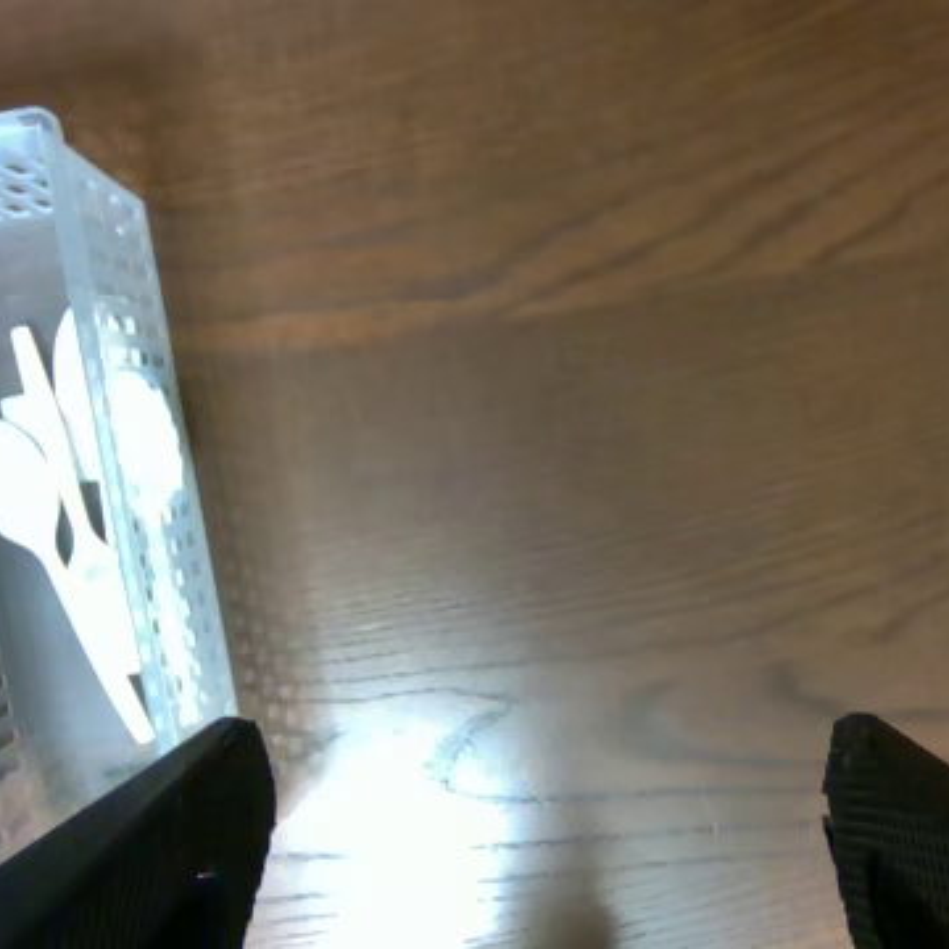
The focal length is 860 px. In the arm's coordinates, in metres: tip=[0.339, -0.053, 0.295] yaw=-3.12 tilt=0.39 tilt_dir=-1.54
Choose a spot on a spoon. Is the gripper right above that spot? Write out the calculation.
Spoon: at (9, 465)
Going straight down, the gripper lands at: (539, 517)
Error right in the image ≈ -0.246 m
Error up in the image ≈ 0.024 m
Image right, in the arm's axes = (cos(yaw), sin(yaw)) = (cos(-3.12), sin(-3.12)) = (-1.000, -0.022)
Image up, in the arm's axes = (-sin(yaw), cos(yaw)) = (0.022, -1.000)
Move = error right × image right + error up × image up = -0.246 × (-1.000, -0.022) + 0.024 × (0.022, -1.000) = (0.247, -0.019) m
New position = tip + move = (0.339, -0.053) + (0.247, -0.019) = (0.586, -0.072) m
Length of the move = √(0.247² + (-0.019)²) = 0.248 m
Lined up (within 0.02 m)? 0.248 ≥ 0.02, so no
